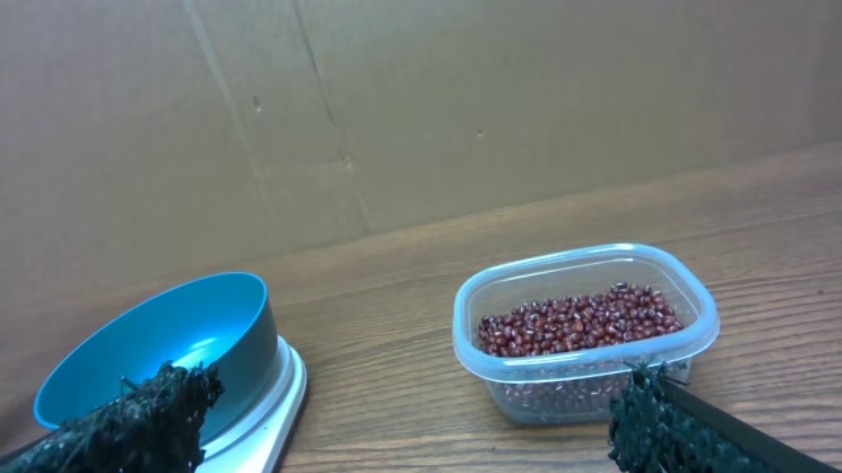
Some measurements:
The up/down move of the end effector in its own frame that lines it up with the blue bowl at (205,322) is 6.8 inches down.
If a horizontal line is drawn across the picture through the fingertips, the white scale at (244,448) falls below it.
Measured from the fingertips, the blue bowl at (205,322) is 14.6 inches away.
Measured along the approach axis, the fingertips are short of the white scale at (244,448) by 5.6 inches.
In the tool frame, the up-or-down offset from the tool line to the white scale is 7.8 inches down.
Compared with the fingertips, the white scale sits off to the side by 5.0 inches to the left.
